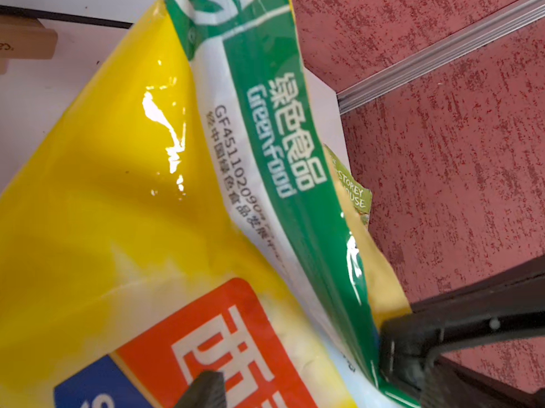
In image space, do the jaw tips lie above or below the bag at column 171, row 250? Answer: Below
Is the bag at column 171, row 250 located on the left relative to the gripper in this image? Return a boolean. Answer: True
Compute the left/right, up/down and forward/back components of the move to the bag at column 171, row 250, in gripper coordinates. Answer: Left: 1.7 inches, up: 0.9 inches and forward: 0.8 inches
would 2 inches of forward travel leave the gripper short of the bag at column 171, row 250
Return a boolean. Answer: False
